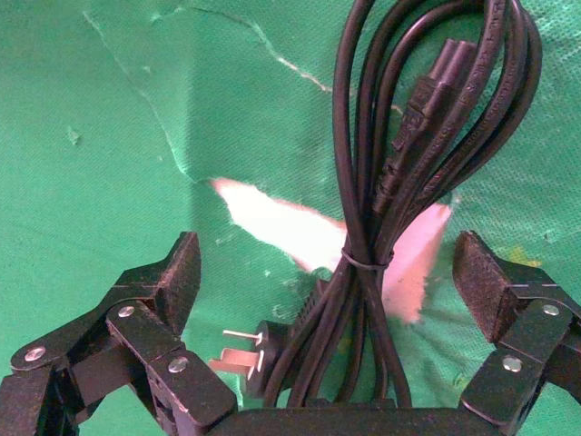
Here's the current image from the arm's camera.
* **camera-to-point (232, 214) distance:** 15.3 centimetres
* **camera-to-point (224, 405) distance:** 7.6 centimetres
* **camera-to-point (77, 262) distance:** 18.5 centimetres
* **camera-to-point (266, 117) distance:** 13.5 centimetres
* **camera-to-point (295, 246) distance:** 15.0 centimetres
* **camera-to-point (395, 255) distance:** 13.9 centimetres
* **point (77, 262) ↔ point (266, 117) distance:** 11.7 centimetres
